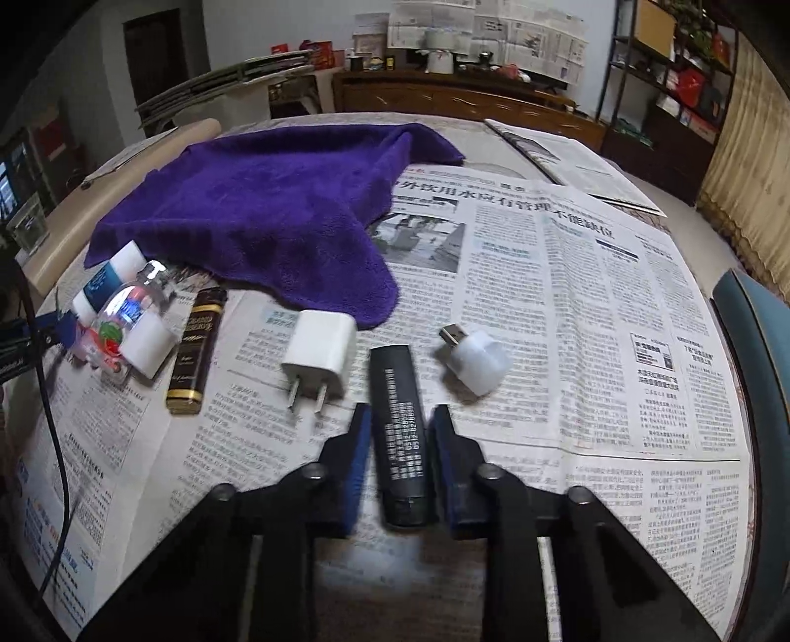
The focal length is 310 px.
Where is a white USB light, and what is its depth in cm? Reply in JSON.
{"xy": [477, 363], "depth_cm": 12.5}
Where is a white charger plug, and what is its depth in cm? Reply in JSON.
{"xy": [319, 351], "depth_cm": 12.1}
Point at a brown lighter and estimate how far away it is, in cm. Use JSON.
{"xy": [195, 346], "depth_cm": 13.8}
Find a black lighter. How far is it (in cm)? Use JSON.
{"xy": [400, 435], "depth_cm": 11.5}
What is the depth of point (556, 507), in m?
0.07
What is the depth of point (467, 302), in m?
0.17
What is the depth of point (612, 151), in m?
1.45
